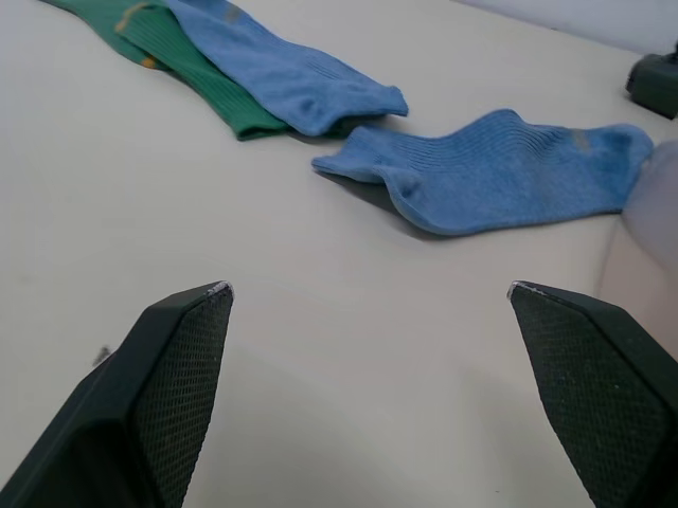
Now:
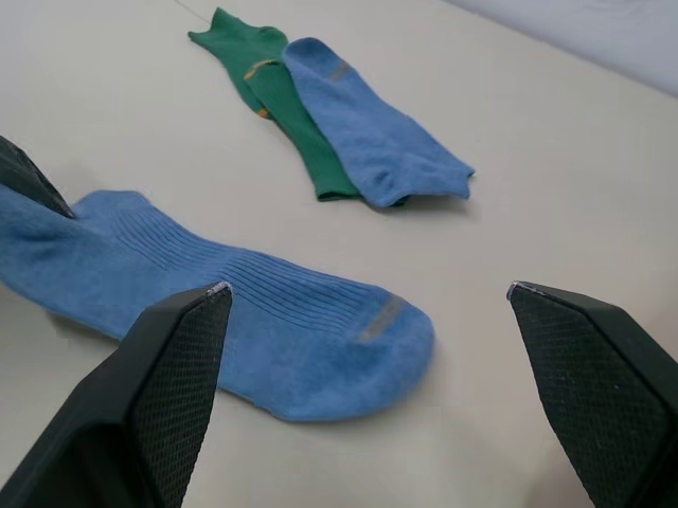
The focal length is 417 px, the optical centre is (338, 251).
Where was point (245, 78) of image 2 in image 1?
[116, 30]
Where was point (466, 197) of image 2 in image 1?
[405, 113]
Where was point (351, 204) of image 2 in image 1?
[277, 139]
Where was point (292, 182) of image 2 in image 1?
[203, 126]
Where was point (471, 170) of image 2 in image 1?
[400, 92]
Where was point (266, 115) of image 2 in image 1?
[153, 65]
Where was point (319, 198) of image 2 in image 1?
[240, 137]
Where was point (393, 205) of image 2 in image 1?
[327, 132]
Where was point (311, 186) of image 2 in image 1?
[227, 127]
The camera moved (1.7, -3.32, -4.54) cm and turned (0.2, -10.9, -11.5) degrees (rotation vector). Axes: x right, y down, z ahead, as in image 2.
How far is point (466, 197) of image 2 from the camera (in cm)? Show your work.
In image 1: (405, 113)
Lens distortion: small
Corrected for the turn = (405, 113) rotated by (-0.2, 10.9, 11.5) degrees = (518, 132)
Parallax in y = 132 - 197 = -65 px
Pixels from centre = 132 - 251 = -119 px
Depth = (focal length × move down - pixels from centre × move ahead) / parallax = (417 × (-3.32) - (-119) × (-4.54)) / (-65) = (-1384.44 - 540.26) / (-65) = -1924.7 / (-65) = 29.6 cm
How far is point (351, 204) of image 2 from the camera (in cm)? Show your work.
In image 1: (277, 139)
Lens distortion: small
Corrected for the turn = (277, 139) rotated by (-0.2, 10.9, 11.5) degrees = (380, 139)
Parallax in y = 139 - 204 = -65 px
Pixels from centre = 139 - 251 = -112 px
Depth = (focal length × move down - pixels from centre × move ahead) / parallax = (417 × (-3.32) - (-112) × (-4.54)) / (-65) = (-1384.44 - 508.48) / (-65) = -1892.92 / (-65) = 29.1 cm
